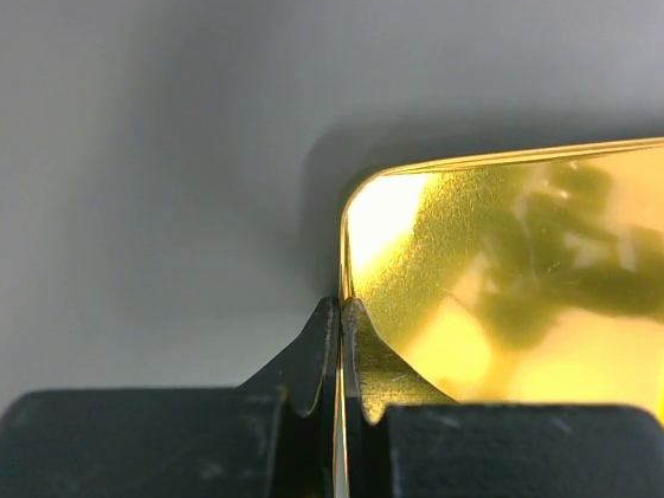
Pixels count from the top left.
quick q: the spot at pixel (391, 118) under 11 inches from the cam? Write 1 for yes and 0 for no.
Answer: 1
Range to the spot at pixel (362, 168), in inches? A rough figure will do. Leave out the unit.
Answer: 6
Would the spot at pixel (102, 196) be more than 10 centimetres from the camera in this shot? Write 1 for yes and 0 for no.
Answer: 1
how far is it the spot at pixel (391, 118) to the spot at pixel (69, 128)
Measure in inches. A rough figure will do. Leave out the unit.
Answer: 3
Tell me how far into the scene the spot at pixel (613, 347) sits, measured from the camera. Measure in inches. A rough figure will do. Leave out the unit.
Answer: 7
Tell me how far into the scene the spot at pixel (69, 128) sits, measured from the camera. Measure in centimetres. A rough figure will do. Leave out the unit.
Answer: 12
